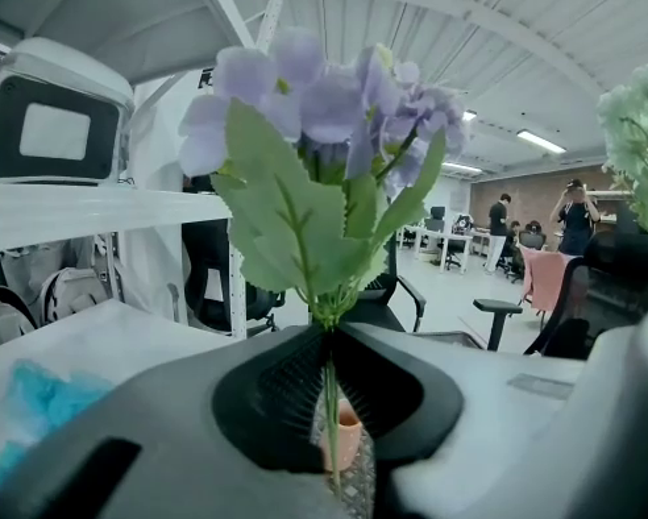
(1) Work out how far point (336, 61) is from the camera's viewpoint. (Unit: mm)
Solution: Approximately 1695 millimeters
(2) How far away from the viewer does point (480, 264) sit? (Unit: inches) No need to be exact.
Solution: Approximately 157 inches
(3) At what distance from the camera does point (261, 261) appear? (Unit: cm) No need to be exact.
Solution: Approximately 10 centimeters
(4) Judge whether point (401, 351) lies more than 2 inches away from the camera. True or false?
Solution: True
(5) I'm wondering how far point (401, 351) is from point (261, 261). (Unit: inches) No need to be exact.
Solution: Approximately 3 inches
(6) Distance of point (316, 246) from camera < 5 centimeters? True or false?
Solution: False
